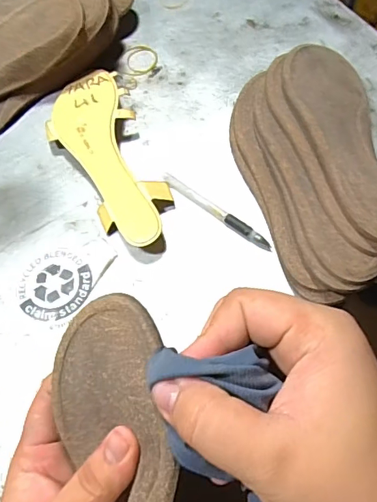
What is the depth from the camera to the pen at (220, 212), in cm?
44.2
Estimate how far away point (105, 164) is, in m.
0.452
